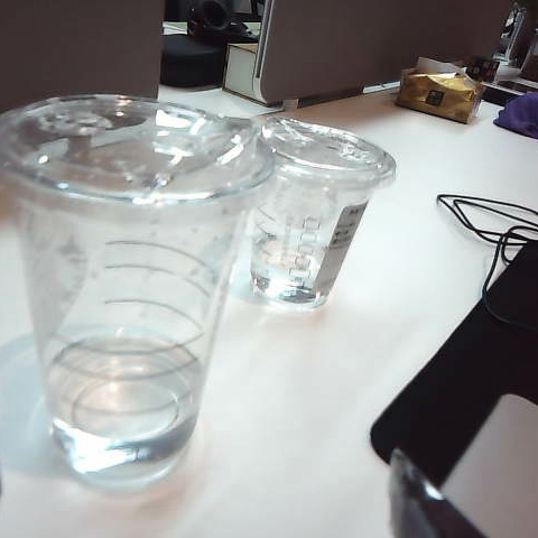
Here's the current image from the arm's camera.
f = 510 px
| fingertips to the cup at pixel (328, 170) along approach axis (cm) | 23.0 |
